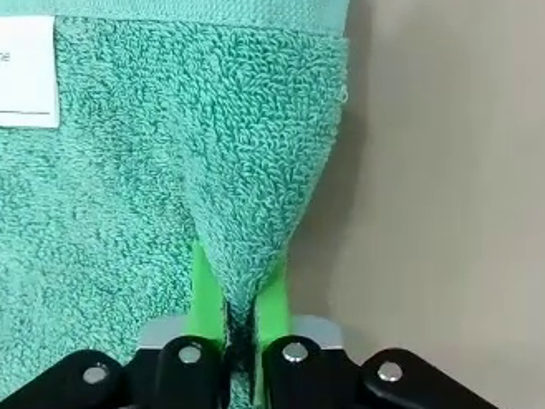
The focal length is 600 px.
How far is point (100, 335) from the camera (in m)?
0.160
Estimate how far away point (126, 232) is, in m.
0.147
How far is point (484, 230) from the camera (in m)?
0.153
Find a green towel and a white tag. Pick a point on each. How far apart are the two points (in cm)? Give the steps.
Green towel: at (43, 242), depth ≈ 15.6 cm
White tag: at (17, 95), depth ≈ 14.9 cm
Gap across the image ≈ 4.0 cm
Depth gap = 15.6 − 14.9 = 0.7 cm
Total distance = √(gap across the image² + depth gap²) = √(4.0² + 0.7²) = 4.1 cm
